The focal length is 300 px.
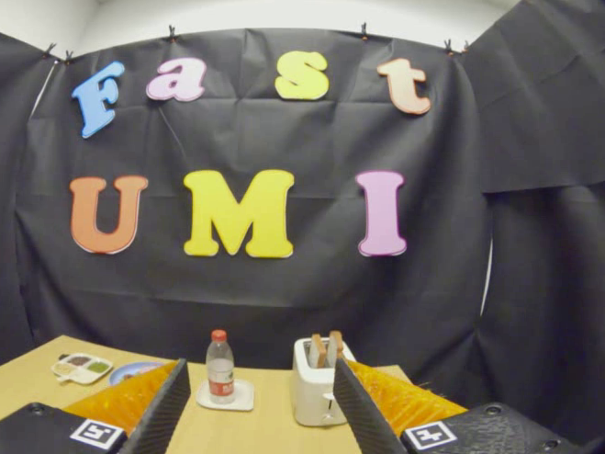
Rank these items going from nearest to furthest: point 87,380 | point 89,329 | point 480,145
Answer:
point 87,380, point 89,329, point 480,145

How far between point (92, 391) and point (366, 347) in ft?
2.76

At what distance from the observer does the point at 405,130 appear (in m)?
0.96

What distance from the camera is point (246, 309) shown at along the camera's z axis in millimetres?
872

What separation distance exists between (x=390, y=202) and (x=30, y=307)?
1433 millimetres

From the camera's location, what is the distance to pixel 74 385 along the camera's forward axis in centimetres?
46.8

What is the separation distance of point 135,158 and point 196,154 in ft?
0.75

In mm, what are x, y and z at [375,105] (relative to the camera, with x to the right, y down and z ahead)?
(278, -504, 971)

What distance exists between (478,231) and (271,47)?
1.10m

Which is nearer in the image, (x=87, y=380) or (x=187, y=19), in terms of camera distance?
(x=87, y=380)

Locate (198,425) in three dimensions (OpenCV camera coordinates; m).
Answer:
(-0.201, 0.477, 0.453)

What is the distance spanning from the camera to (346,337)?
89.2 cm

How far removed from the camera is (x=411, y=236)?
92.4 centimetres

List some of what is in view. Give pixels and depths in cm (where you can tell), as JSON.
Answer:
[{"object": "small divided tray", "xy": [81, 368], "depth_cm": 54.1}, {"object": "blue plate", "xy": [132, 372]}, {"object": "white toaster", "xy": [316, 391], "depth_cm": 47.1}, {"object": "white coaster", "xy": [227, 397], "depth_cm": 55.3}]

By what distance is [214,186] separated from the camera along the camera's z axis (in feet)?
2.99

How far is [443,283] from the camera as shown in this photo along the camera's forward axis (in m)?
0.89

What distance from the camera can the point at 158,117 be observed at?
89.5cm

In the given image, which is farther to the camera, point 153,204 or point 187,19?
point 187,19
